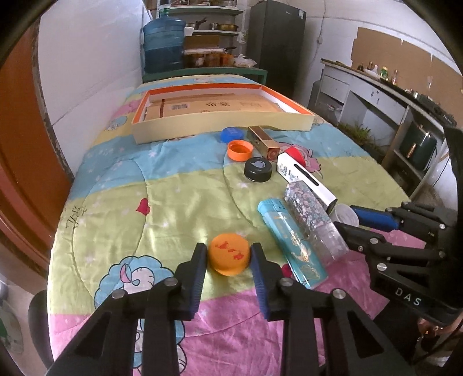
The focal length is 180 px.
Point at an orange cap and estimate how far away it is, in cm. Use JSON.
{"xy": [229, 254], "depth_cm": 11.5}
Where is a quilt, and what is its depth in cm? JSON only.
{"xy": [173, 202], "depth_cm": 15.4}
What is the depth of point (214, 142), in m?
0.23
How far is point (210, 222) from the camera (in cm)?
14.4
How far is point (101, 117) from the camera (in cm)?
27.3
